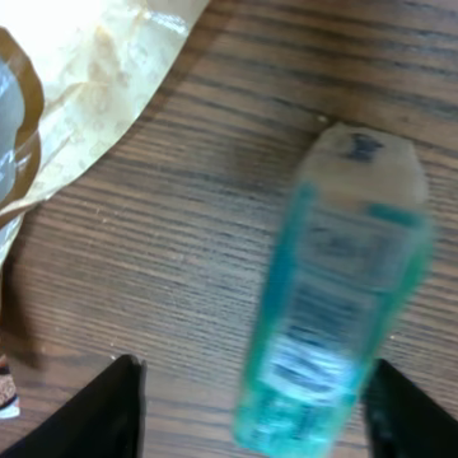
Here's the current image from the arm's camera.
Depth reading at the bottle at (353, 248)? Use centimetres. 7.2cm
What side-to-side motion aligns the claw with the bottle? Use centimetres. 1.5cm to the right
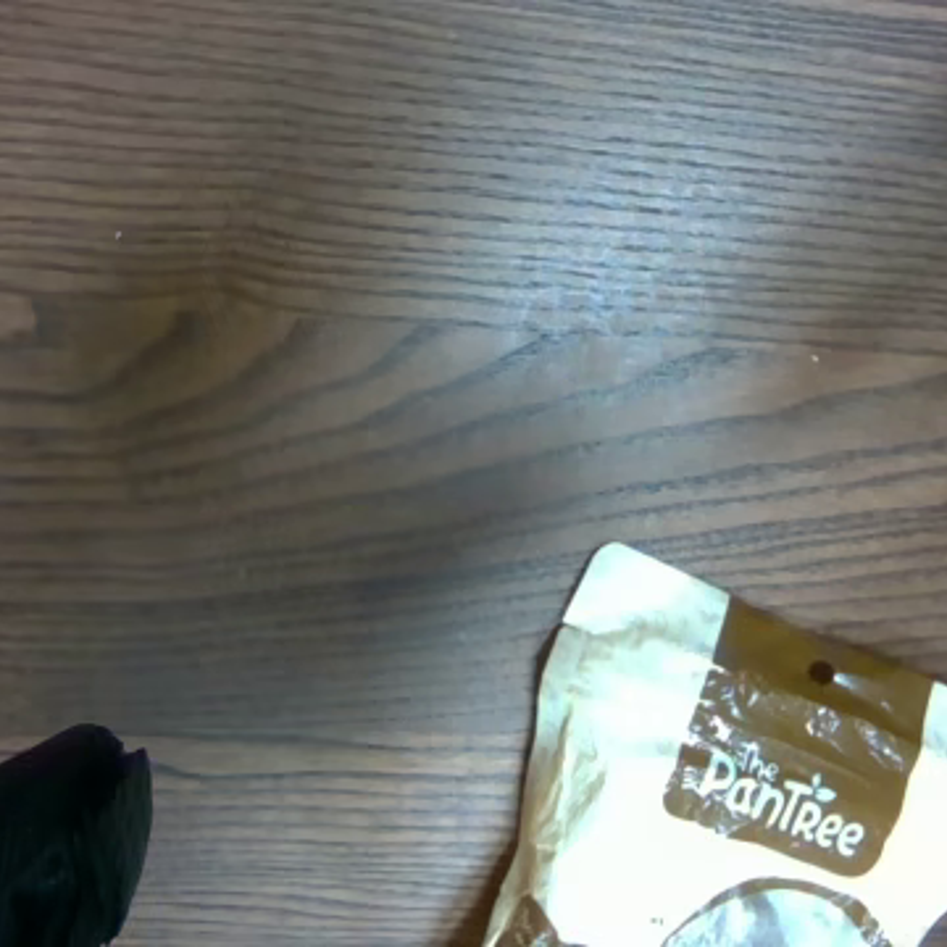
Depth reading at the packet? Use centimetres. 24.3cm
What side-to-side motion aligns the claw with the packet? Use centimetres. 6.4cm to the right
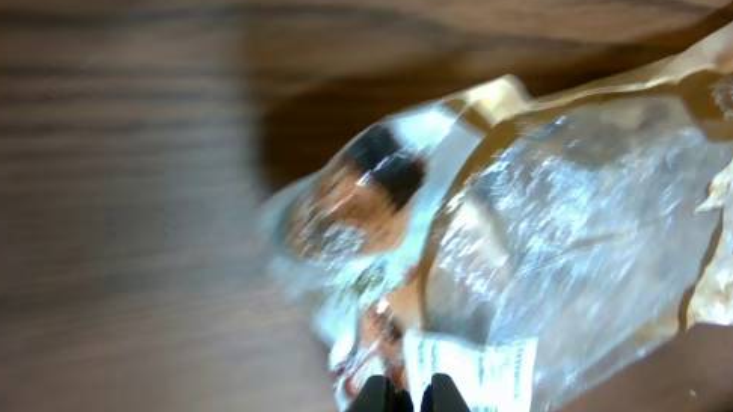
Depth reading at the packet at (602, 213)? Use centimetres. 12.7cm
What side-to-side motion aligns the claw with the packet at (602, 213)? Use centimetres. 5.5cm to the right
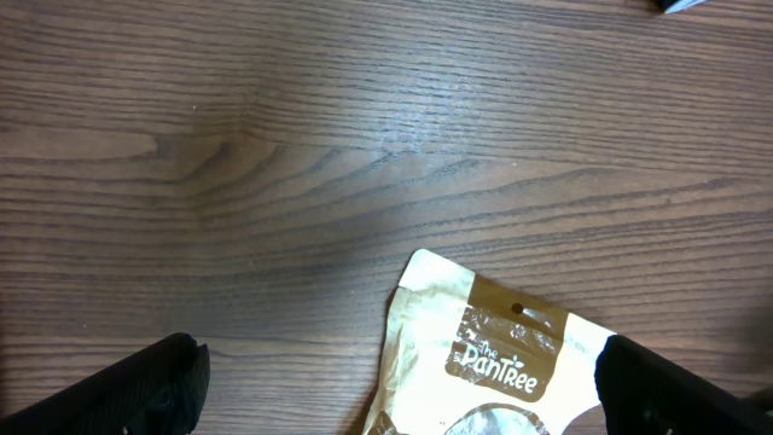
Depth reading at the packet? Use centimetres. 24.2cm
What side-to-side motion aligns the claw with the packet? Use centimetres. 6.4cm to the right
